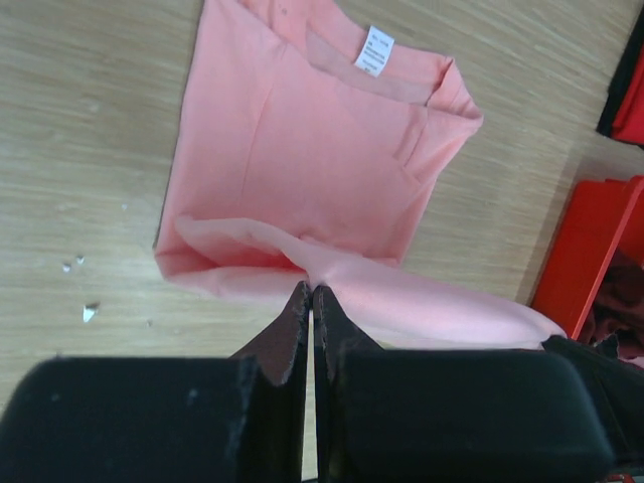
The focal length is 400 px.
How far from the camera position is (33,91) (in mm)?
255

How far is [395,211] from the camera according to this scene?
0.411 m

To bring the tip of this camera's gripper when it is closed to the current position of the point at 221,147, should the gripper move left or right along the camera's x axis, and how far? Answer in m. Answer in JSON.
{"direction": "left", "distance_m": 0.078}

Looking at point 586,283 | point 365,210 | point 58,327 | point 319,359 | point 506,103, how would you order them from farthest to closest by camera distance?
1. point 586,283
2. point 506,103
3. point 365,210
4. point 58,327
5. point 319,359

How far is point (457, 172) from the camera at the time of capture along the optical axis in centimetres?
42.9

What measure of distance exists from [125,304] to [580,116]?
549 mm

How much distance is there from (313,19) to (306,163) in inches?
4.53

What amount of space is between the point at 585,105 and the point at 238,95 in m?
0.430

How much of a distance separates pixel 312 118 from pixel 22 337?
0.942ft

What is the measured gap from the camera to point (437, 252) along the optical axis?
0.453 m

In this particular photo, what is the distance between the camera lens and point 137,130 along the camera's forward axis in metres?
0.287

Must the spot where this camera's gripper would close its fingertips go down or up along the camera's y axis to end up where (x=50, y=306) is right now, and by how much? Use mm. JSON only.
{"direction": "down", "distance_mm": 30}

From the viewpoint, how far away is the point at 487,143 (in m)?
0.434

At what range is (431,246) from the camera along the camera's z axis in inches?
17.55

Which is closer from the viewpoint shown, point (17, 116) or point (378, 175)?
point (17, 116)

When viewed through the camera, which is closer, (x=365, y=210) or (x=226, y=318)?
(x=226, y=318)

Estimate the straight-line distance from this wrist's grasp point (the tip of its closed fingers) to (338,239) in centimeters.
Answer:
24.2

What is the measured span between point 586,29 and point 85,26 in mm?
503

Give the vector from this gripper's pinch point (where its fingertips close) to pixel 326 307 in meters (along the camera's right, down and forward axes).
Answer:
(0.004, 0.001, -0.032)

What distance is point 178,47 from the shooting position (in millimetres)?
282

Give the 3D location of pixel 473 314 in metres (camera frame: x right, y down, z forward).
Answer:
(0.092, 0.043, 0.240)

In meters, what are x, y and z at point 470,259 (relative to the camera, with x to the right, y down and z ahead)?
(0.180, 0.019, 0.480)

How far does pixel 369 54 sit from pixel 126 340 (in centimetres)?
32.1

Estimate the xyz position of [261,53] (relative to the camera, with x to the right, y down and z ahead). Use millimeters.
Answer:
(-48, -148, 307)

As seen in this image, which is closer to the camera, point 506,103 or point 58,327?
point 58,327

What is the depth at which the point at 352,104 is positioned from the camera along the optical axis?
1.158 ft

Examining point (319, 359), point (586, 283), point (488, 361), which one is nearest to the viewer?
point (488, 361)
